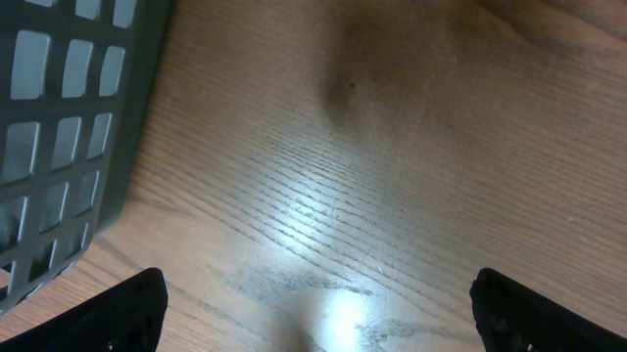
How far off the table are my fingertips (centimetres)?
Approx. 12.0 centimetres
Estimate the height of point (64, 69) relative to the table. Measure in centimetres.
Approx. 8.4 centimetres
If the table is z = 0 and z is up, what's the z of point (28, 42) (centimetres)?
Approx. 10.2 centimetres
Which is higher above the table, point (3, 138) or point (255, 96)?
Point (3, 138)
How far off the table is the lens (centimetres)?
Approx. 20.4 centimetres
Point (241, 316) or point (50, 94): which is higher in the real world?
Point (50, 94)
